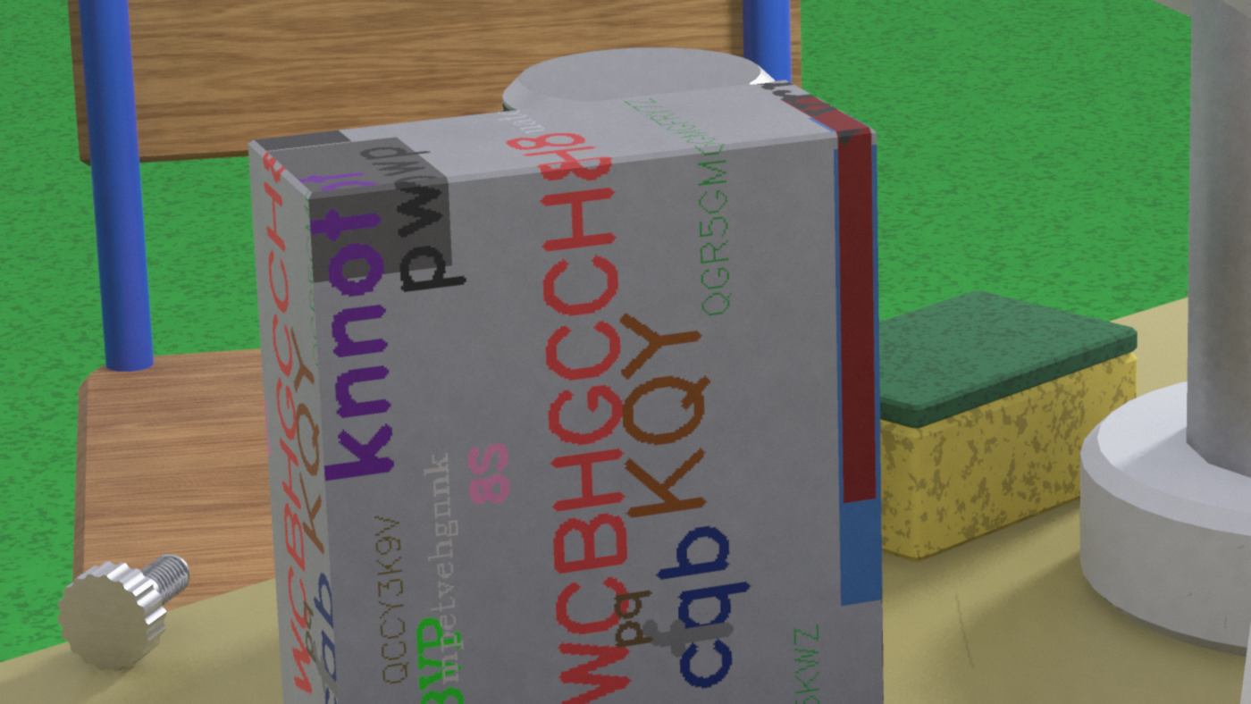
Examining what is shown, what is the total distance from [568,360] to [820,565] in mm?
59

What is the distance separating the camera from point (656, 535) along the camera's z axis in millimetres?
612

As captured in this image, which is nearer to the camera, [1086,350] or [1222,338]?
[1222,338]

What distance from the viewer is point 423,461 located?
1.953ft

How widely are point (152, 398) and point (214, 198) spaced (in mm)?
2247

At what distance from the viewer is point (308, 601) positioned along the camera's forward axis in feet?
2.01

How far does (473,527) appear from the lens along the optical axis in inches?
23.67

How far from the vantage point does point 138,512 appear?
1971mm

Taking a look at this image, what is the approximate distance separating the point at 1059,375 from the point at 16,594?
2.31m

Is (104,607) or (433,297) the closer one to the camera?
(433,297)

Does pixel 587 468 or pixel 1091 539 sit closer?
pixel 587 468

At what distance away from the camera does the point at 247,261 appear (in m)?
4.12

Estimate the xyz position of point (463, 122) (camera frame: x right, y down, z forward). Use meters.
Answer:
(-0.026, -0.037, 0.618)

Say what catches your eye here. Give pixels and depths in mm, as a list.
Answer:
- bolt (120, 610): 875 mm

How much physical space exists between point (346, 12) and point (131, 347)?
23.2 cm

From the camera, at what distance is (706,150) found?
59.7cm

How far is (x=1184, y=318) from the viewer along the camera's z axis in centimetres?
112.1

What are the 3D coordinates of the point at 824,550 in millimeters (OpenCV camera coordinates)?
(33, 33, 623)
